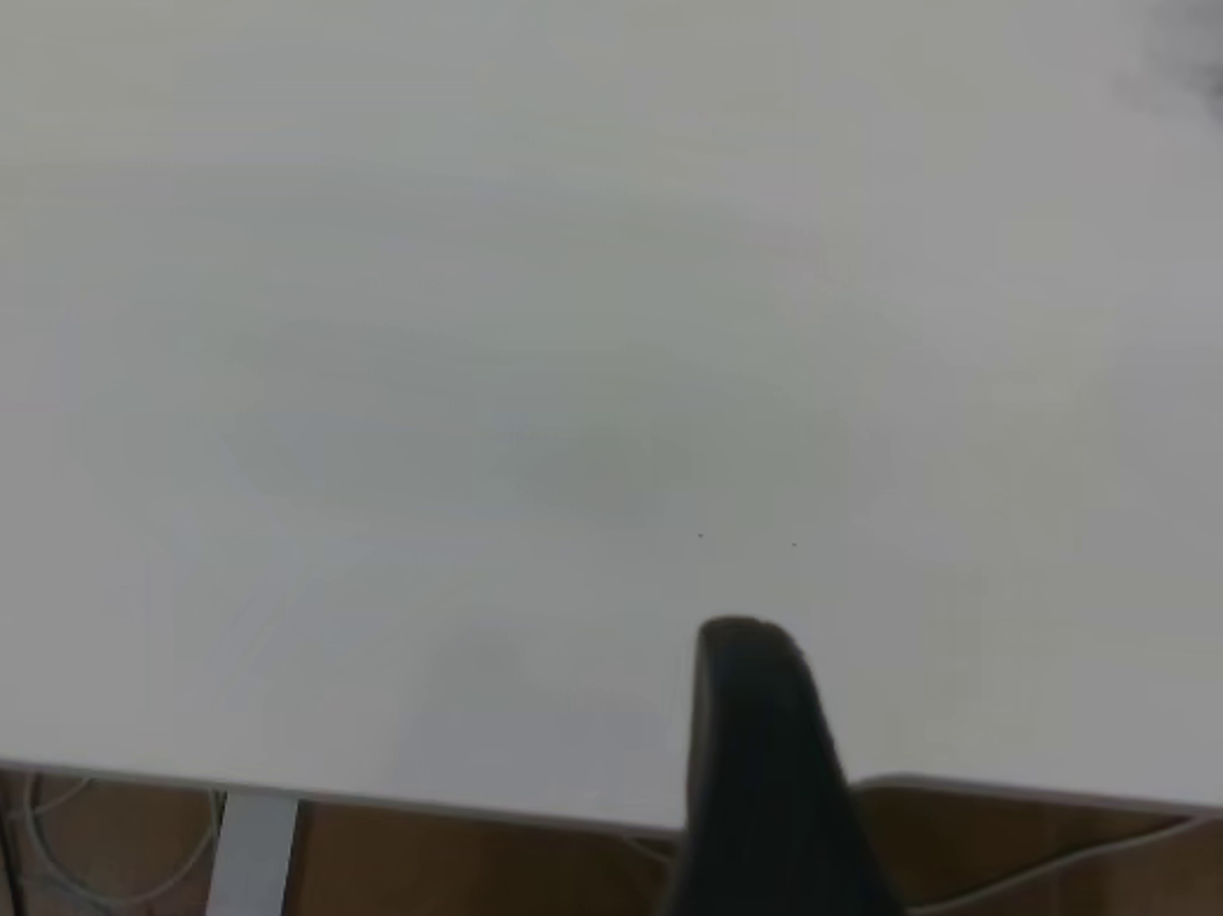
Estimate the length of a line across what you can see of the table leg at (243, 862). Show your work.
True size ≈ 7.4 cm
Opposite edges: (213, 858), (287, 869)
Size in pixels = √((287 − 213)² + (869 − 858)²) = 75 px
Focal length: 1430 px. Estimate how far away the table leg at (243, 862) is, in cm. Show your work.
Distance = focal length × true size ÷ size in pixels = 1430 × 7.4 ÷ 75 = 141.1 cm
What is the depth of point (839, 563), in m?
0.495
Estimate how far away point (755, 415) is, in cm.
52.0
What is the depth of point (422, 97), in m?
0.583
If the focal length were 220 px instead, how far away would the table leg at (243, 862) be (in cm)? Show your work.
Distance = focal length × true size ÷ size in pixels = 220 × 7.4 ÷ 75 = 21.7 cm
